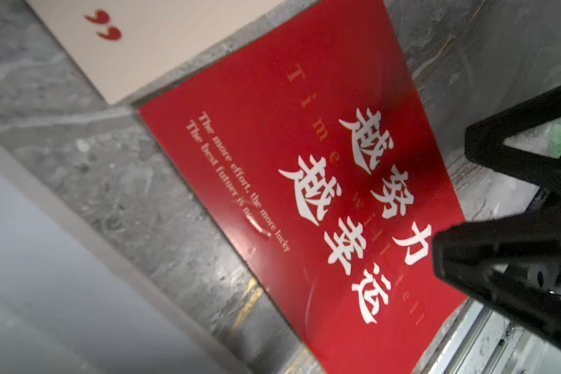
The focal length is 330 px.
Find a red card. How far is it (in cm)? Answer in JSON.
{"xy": [296, 137], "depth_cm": 11.0}
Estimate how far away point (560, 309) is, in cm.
8.7
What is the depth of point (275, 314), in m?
0.112
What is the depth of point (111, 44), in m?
0.080
